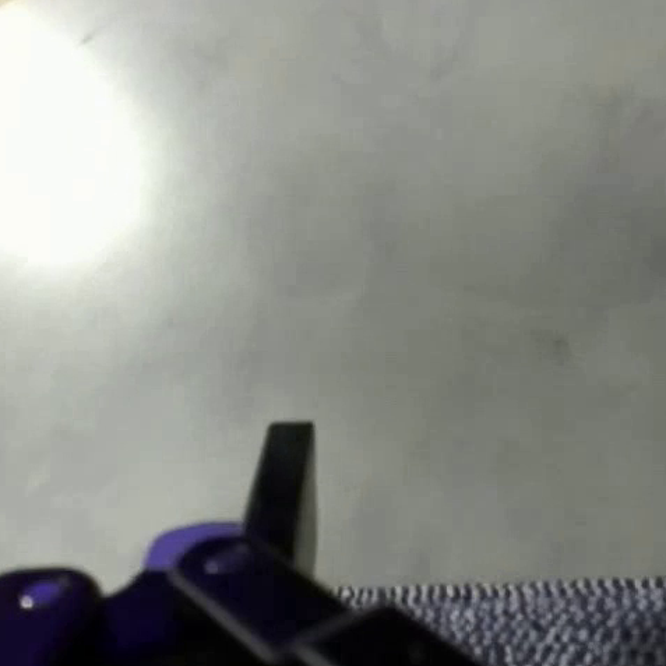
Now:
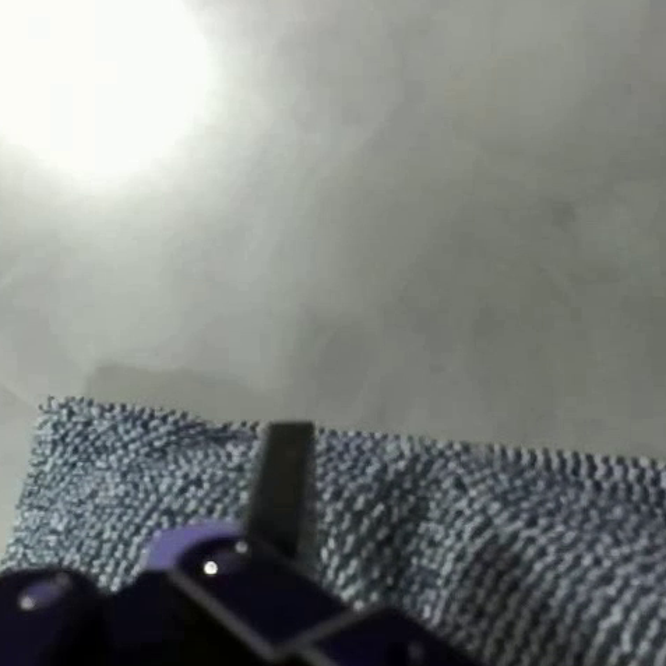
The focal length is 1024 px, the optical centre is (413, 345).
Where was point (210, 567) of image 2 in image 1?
on the gripper
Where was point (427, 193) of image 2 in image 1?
[419, 344]
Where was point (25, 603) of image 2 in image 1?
on the gripper
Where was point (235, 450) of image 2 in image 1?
hidden
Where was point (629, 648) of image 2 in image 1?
out of view
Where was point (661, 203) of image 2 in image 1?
[643, 324]
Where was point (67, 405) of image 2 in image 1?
hidden
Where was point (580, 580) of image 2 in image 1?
out of view
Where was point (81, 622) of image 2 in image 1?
on the gripper
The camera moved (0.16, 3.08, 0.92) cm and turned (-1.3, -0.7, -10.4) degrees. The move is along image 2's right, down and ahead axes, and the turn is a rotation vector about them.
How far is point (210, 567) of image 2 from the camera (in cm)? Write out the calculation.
In image 1: it moves with the camera, so can't triangulate
Estimated depth ≈ 11.3 cm
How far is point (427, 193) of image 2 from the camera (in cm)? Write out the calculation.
In image 1: (419, 344)
Lens distortion: small
Corrected for the turn = (419, 344) rotated by (1.3, 0.7, 10.4) degrees = (434, 323)
Disparity in y = 323 - 193 = 130 px
Pixels from centre = 323 - 345 = -22 px
Depth = (focal length * move down - pixels from centre * move ahead) / disparity = (1024 * 3.08 - (-22) * 0.92) / 130 = (3153.92 - (-20.24)) / 130 = 3174.16 / 130 = 24.4 cm
